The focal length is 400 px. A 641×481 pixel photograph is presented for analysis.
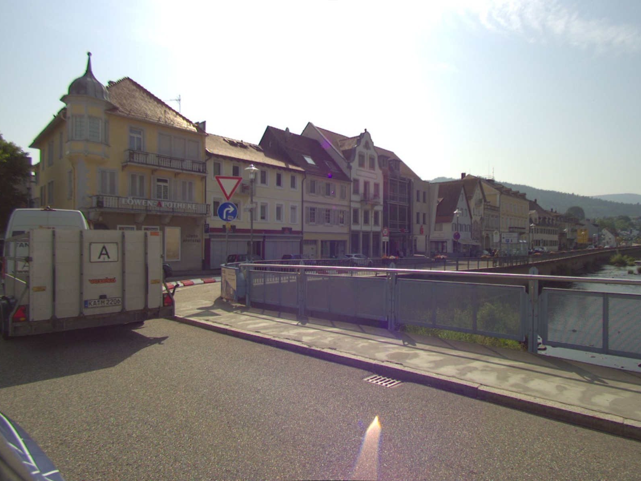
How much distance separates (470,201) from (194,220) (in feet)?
188

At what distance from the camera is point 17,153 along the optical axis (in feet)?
91.7

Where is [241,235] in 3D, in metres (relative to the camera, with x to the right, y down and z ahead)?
(-6.79, -0.46, 34.82)

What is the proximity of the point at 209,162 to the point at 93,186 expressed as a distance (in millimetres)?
8949

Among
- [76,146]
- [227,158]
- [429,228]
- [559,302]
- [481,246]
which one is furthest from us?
[481,246]

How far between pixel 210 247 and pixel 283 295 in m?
25.0

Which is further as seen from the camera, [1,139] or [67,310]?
[1,139]

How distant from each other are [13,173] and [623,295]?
3349 cm

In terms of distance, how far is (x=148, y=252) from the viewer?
676 centimetres

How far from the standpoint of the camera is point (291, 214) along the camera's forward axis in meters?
39.7

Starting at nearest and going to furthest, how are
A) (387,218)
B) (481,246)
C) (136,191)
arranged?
(136,191), (387,218), (481,246)

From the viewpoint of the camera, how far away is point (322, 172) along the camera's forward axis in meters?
43.4

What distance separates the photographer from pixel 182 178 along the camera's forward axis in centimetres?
3081

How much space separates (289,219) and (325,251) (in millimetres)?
7568

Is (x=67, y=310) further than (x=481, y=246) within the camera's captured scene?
No

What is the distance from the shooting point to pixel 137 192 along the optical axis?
28.2 m

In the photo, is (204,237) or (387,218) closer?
(204,237)

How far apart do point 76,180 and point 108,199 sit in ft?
8.46

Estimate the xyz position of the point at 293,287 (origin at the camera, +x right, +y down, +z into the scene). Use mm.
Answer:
(-556, 958, 8490)

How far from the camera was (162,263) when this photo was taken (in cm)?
692

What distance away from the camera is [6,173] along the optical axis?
88.0 feet

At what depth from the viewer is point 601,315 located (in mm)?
4628

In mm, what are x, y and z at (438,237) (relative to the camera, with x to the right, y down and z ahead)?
(20386, -546, 68561)
